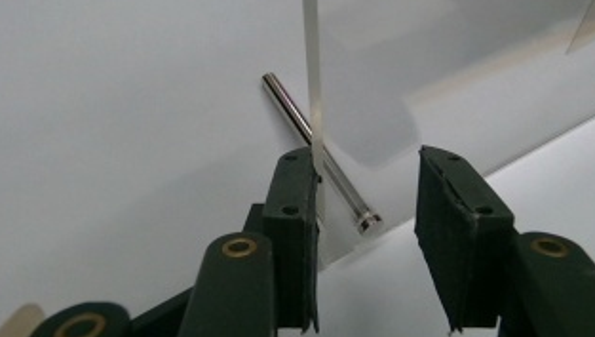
Q1. In terms of depth, which comes first from the camera: pixel (x=276, y=40) or pixel (x=185, y=162)?
A1. pixel (x=185, y=162)

Q2. how far away is the metal pin at pixel (x=293, y=109) from the camera in this shot
A2. approx. 0.152 m

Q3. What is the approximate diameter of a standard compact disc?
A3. A standard compact disc is approximately 12 centimetres in diameter.

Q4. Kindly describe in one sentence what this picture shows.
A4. The picture shows a pair of dark gripper jaws, held apart, near a slender silver-coloured rod with a wider end that lies on a pale surface partly behind a thin, upright translucent edge.

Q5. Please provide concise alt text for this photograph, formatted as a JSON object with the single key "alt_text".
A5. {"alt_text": "Dark gripper jaws open above a shiny metal pin on a pale surface, with a thin translucent strip crossing over it."}

Q6. How far into the scene is pixel (x=101, y=48), counting from the camera?
A6. approx. 0.159 m

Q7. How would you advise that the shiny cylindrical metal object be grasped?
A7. It should be gripped gently but firmly across its narrow shaft, as its smooth, rounded surface may slip or roll.

